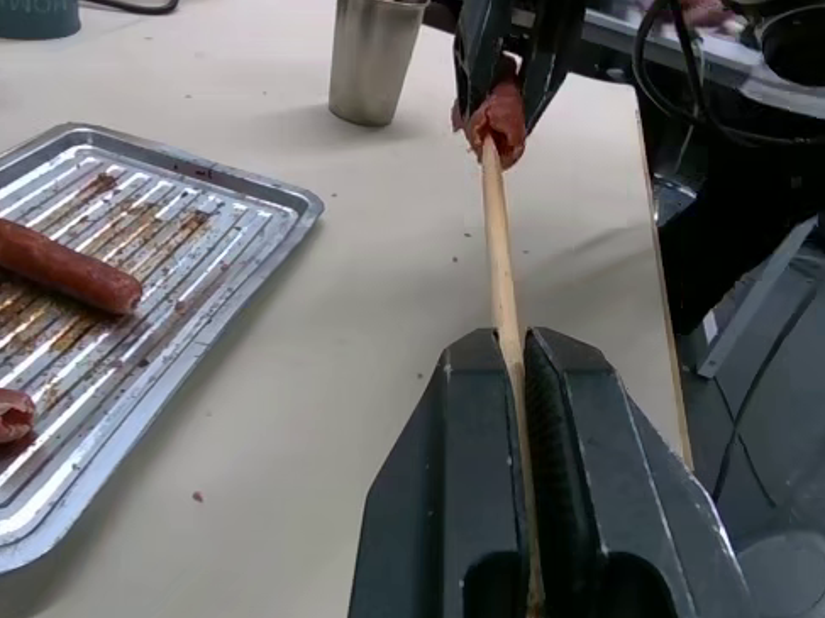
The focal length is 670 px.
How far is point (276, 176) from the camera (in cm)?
36.9
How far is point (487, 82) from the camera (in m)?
0.198
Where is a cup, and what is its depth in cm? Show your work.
Pixel: (375, 49)
Opposite edges: (333, 35), (411, 59)
Size in the image = sqrt((411 - 333)^2 + (59 - 35)^2) = 82 px
Physical size: about 5.3 cm
Depth = focal length * physical size / size in the image = 670 * 5.3 / 82 = 43.3 cm
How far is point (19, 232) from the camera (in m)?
0.252
